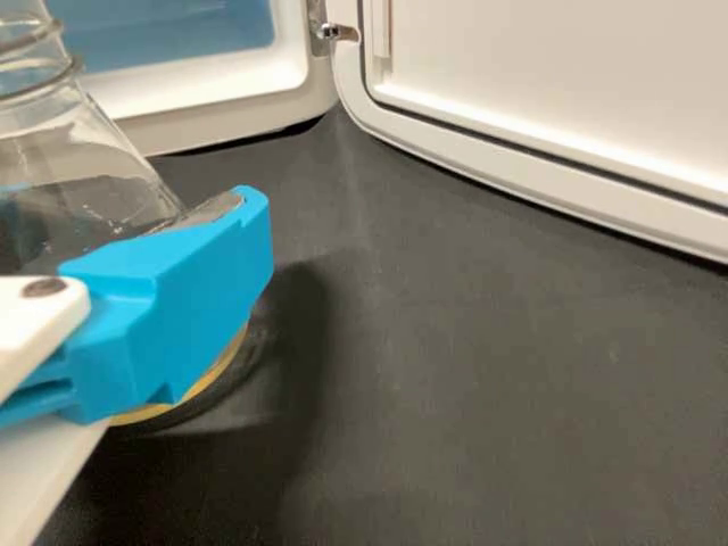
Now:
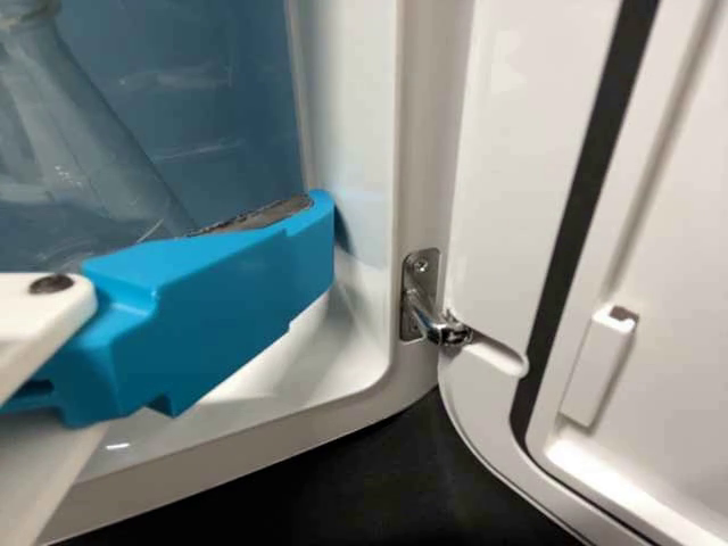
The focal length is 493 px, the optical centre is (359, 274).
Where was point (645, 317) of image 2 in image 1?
out of view
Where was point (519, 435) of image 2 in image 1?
[364, 83]
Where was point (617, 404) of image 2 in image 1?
[395, 41]
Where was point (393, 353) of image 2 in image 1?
[309, 64]
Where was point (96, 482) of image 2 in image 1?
[156, 118]
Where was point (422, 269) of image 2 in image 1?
[315, 0]
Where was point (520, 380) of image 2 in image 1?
[359, 47]
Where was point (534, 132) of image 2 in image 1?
out of view
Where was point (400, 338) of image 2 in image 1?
[313, 54]
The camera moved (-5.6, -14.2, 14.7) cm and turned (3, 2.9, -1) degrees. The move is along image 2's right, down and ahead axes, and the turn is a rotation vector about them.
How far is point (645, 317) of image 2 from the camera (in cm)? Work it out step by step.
Same point in image 1: out of view, so can't triangulate
Depth by eye ≈ 10.9 cm
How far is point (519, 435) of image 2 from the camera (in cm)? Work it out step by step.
Same point in image 1: (364, 83)
Lens distortion: small
With the camera's turn undone = (364, 83) rotated by (-3, -2.9, 1) degrees = (342, 112)
Parallax in y = 112 − 435 = -323 px
Pixels from centre = 112 − 274 = -162 px
Depth = (focal length × move down − pixels from centre × move ahead) ÷ parallax = (493 × (-14.2) − (-162) × 14.7) ÷ (-323) = (-7000.6 − (-2381.4)) ÷ (-323) = -4619.2 ÷ (-323) = 14.3 cm
